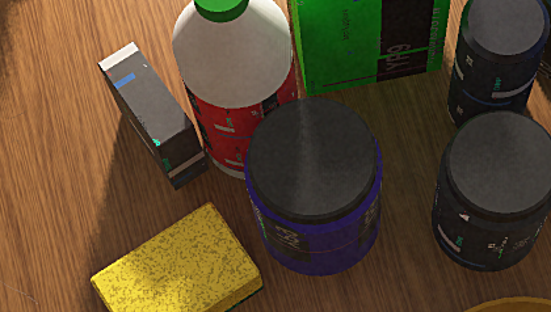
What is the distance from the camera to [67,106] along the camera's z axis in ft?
2.864

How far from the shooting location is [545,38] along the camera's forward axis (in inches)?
28.52

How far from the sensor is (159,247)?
0.793 m

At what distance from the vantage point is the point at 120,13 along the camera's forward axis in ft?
2.937

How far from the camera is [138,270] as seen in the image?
788mm

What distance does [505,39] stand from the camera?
2.371 feet
